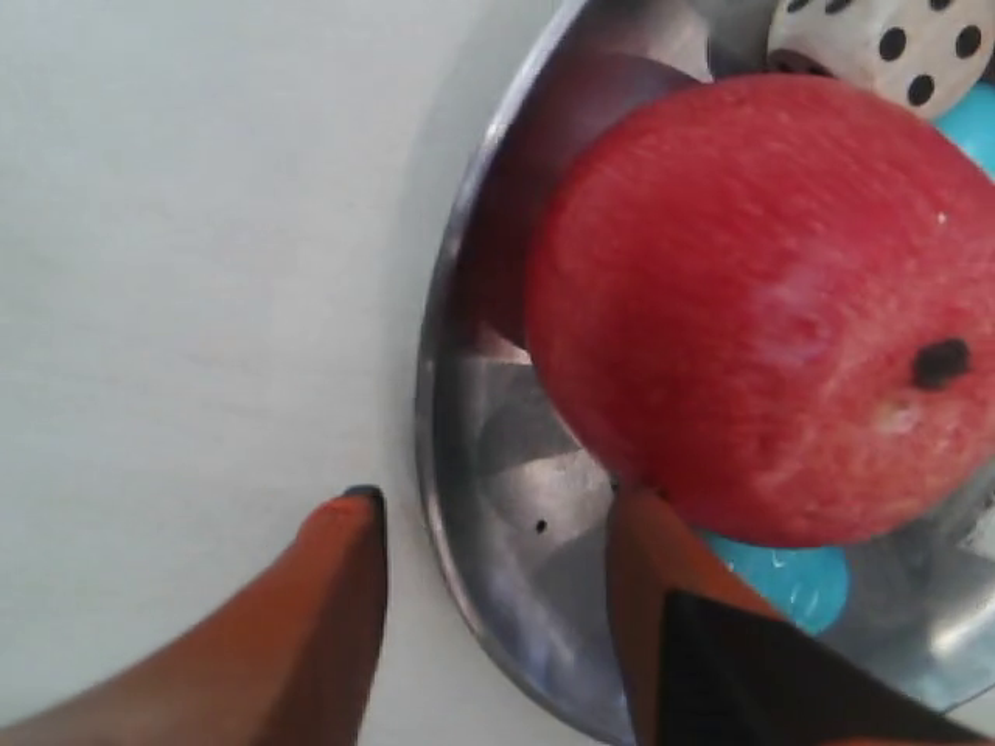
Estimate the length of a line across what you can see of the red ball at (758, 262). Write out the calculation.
Real size ≈ 7.3 cm
Endpoints: (758, 75), (758, 544)
Apparent size = 544 − 75 = 469 px
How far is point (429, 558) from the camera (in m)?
0.185
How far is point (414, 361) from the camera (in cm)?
16.4
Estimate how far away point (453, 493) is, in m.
0.167
